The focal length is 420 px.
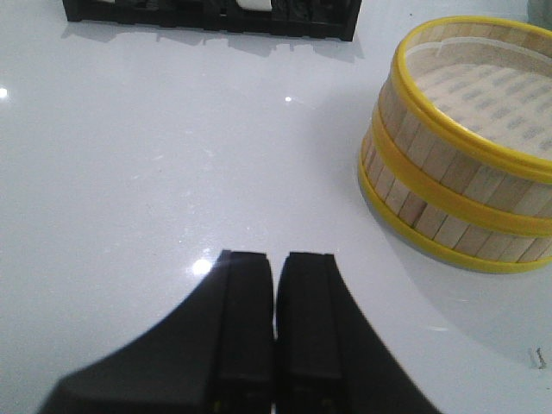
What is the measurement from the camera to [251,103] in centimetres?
50.4

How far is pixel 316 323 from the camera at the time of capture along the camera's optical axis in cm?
8.5

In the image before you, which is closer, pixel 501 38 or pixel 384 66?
pixel 501 38

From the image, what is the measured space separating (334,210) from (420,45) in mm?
162

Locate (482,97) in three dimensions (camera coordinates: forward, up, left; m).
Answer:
(0.335, 0.071, -0.162)

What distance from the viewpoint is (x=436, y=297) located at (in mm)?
351

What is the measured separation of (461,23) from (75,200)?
36.6 centimetres

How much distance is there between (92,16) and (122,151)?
271 millimetres

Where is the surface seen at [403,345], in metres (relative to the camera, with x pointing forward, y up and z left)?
(0.321, -0.119, -0.095)

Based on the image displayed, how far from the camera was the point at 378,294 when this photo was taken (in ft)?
1.14

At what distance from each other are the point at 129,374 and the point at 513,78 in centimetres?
38.8

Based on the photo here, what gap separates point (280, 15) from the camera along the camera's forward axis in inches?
23.77

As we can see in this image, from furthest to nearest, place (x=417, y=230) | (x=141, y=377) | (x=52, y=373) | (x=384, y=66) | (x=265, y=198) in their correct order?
1. (x=384, y=66)
2. (x=265, y=198)
3. (x=417, y=230)
4. (x=52, y=373)
5. (x=141, y=377)

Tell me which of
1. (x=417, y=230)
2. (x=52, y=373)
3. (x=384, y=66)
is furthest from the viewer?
(x=384, y=66)

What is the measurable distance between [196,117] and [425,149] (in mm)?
258

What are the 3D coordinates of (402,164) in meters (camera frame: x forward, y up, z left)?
(0.355, 0.020, -0.105)

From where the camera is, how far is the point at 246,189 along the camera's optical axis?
411mm

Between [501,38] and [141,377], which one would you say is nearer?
[141,377]

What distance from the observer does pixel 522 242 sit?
34.0 cm

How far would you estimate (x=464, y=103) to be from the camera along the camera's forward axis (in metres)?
0.33

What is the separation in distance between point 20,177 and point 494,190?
402 mm

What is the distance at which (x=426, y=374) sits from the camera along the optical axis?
0.31 m

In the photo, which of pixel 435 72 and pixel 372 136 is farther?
pixel 372 136
